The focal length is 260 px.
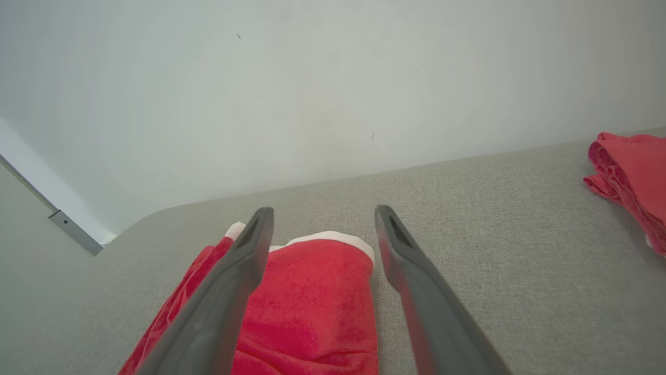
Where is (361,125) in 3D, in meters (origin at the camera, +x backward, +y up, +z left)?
(-0.504, 0.163, -0.055)

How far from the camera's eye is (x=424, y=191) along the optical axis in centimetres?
31.3

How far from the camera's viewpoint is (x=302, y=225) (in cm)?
33.1

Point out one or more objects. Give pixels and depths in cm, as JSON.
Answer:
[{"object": "garment", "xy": [306, 307], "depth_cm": 17.6}]

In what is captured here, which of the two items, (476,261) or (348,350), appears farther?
(476,261)

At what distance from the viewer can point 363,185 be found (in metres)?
0.38

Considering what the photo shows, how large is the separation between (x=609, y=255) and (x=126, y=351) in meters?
0.43

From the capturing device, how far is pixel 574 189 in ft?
0.78

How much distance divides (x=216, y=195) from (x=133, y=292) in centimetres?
43.0

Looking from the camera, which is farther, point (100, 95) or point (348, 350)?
point (100, 95)

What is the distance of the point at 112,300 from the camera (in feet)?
1.06

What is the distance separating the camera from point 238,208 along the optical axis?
439 millimetres

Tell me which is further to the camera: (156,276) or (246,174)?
(246,174)

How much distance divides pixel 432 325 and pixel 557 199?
256 mm

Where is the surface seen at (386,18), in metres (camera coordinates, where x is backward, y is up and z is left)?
(-0.394, 0.298, -0.083)

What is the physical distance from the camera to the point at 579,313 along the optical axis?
155mm

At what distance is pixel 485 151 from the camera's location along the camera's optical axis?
473 mm

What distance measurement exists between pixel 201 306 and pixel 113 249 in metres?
0.57
